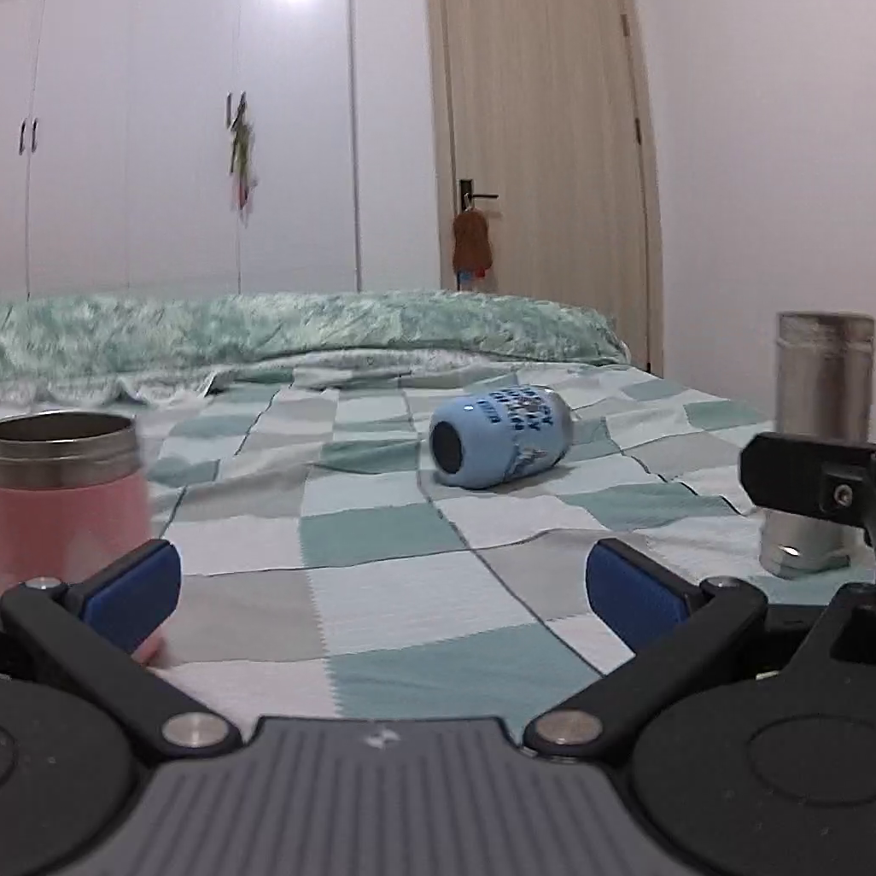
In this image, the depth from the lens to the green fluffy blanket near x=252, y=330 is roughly 44.8 inches.
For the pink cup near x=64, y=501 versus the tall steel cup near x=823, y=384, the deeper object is the tall steel cup.
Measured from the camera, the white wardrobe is 81.8 inches away.
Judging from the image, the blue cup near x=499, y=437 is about 5.1 inches long.
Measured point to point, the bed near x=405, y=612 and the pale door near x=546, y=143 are 90.2 inches apart.
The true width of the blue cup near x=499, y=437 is 3.0 inches.
